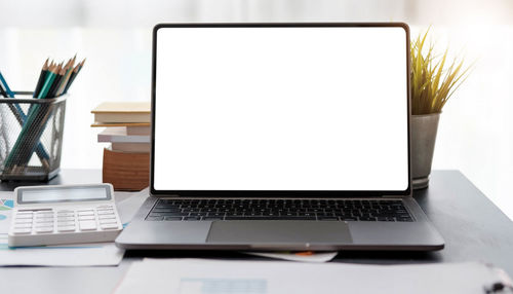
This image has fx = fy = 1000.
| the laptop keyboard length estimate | 11 inches |
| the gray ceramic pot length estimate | 4 inches |
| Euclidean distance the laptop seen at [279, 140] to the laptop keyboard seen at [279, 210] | 4 inches |
